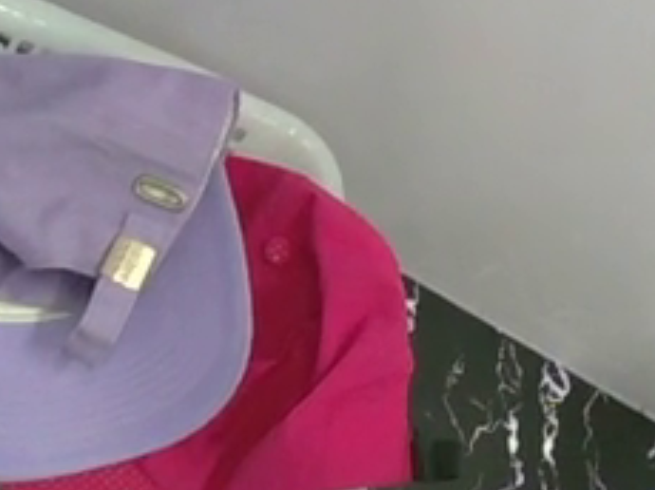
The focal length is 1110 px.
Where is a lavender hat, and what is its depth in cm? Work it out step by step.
Pixel: (27, 220)
Edges: (18, 58), (42, 476)
Span in pixels = √((42 − 18)² + (476 − 58)²) = 419 px
Actual span ≈ 18.7 cm
Depth = focal length × actual span / span in pixels = 1110 × 18.7 / 419 = 49.5 cm
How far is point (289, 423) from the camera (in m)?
0.517
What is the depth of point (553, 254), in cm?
74.5
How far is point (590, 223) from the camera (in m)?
0.719
